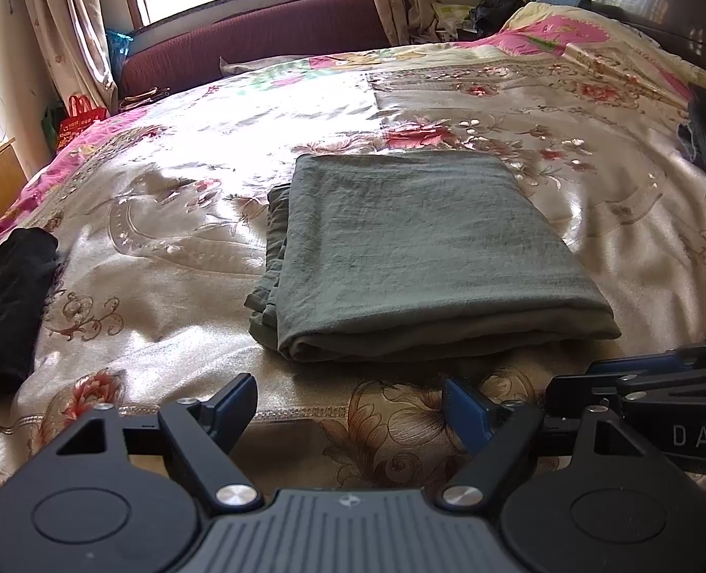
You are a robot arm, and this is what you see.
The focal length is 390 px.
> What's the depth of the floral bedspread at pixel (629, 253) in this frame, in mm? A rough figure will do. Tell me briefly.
Looks like 250 mm.
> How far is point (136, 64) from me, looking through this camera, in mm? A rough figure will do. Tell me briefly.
About 1748 mm from the camera.
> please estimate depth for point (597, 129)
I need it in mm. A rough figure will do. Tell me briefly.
Close to 455 mm.
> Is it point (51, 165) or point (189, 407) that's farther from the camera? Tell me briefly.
Looks like point (51, 165).
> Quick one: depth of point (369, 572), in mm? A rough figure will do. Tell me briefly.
Somewhere near 43 mm.
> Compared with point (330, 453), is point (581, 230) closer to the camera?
no
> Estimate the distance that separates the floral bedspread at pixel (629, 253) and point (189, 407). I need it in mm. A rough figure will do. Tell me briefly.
About 314 mm apart.
